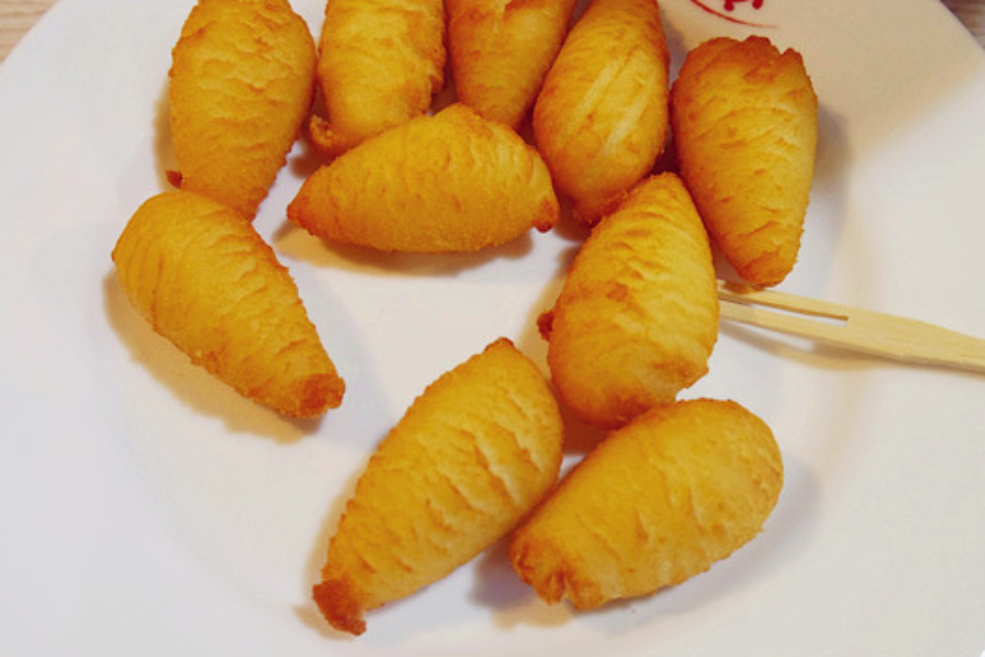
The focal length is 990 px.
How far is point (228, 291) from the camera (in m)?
0.209
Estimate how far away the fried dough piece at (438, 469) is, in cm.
20.3
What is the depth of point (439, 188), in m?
0.217
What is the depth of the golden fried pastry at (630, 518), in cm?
19.8
